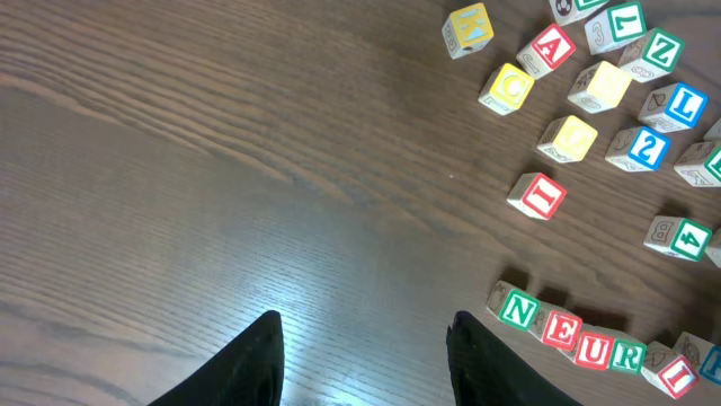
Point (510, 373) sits 2.5 in from the camera.
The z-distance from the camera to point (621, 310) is 13.7 in.
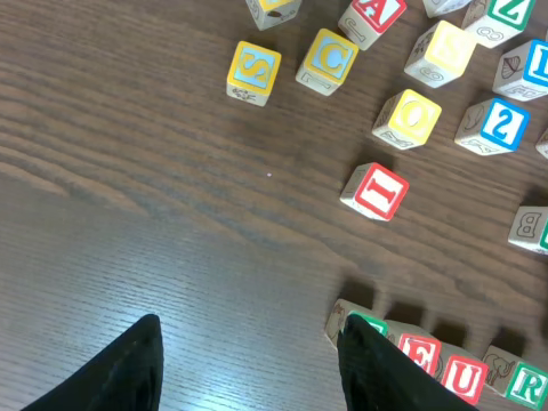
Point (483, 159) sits 11.8 in from the camera.
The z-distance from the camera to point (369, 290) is 11.4 in.
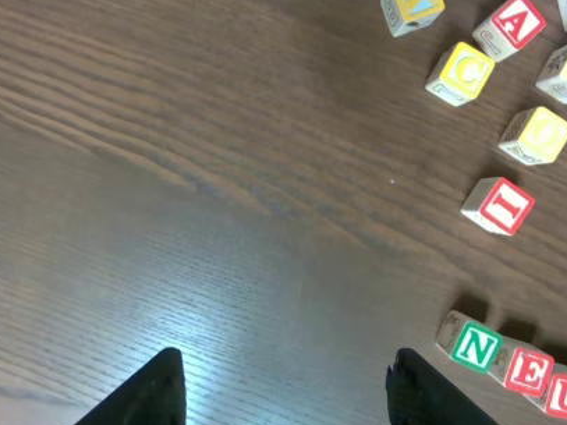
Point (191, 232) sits 13.2 in from the camera.
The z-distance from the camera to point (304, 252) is 13.3 in.
